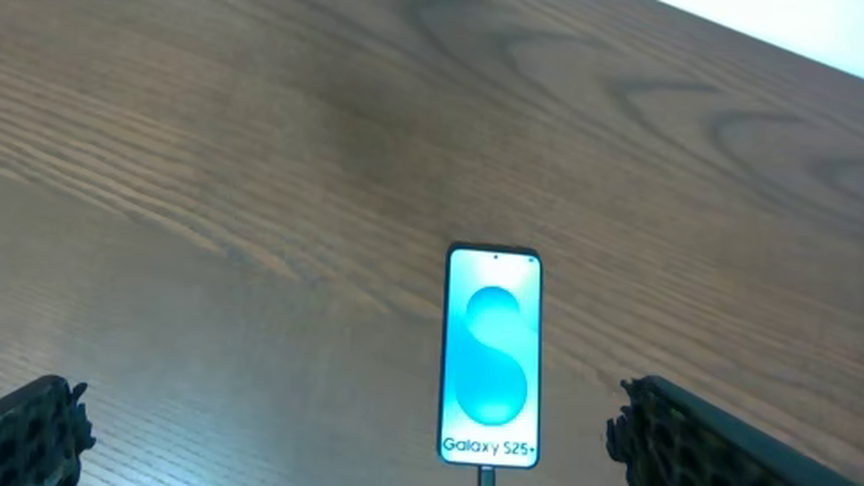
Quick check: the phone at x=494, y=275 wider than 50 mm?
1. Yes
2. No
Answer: 1
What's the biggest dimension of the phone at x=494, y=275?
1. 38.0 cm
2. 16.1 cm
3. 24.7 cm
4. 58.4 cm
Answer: 2
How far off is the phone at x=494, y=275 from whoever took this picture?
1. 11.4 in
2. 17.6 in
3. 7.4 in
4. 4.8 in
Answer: 2
